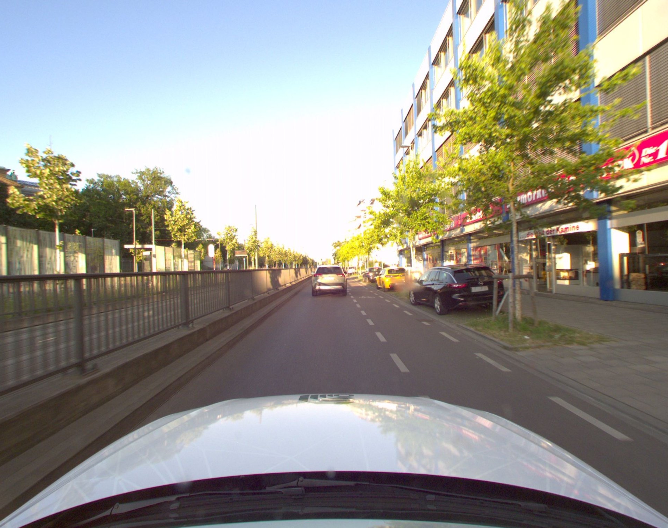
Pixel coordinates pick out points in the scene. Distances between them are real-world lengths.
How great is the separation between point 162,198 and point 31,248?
5911 centimetres

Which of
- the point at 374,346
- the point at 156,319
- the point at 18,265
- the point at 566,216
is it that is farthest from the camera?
the point at 566,216

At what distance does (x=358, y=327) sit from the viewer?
858 cm

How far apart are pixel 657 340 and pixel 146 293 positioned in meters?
8.17

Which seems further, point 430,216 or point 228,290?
point 430,216

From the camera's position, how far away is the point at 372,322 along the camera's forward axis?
9385mm

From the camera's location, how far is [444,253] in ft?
85.0

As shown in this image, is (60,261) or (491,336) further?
(60,261)

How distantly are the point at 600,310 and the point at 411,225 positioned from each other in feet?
29.8

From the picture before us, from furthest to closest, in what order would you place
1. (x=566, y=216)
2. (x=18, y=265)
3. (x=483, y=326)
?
(x=566, y=216)
(x=18, y=265)
(x=483, y=326)

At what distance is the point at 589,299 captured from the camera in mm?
11130

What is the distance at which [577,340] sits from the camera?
6205mm

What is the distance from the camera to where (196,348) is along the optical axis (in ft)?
18.4

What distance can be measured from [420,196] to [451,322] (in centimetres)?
813

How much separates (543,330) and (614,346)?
4.44 feet

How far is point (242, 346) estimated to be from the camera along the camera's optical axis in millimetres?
6479

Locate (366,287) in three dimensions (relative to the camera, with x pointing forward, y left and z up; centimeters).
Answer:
(2553, -239, -173)

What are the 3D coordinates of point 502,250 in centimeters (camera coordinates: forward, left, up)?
(1725, -836, 64)

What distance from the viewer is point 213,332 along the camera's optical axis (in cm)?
651

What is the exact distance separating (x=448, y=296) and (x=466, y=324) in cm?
157

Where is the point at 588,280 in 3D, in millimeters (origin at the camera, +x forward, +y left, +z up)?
(12314, -8958, -565)

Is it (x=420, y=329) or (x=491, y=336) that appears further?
(x=420, y=329)

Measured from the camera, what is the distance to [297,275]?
24.9 metres
